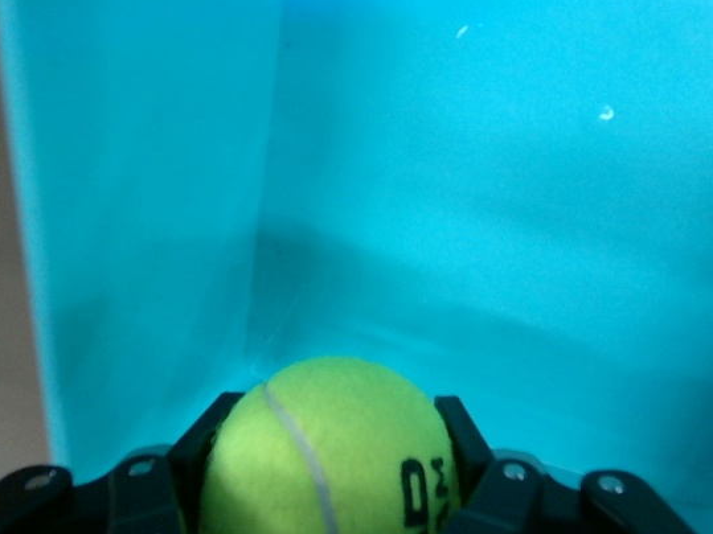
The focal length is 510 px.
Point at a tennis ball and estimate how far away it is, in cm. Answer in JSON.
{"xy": [331, 454], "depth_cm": 10.7}
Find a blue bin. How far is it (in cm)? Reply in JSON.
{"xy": [478, 152], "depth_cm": 18.1}
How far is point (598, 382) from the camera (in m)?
0.210
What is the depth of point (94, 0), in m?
0.099
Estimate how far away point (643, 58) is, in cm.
16.0
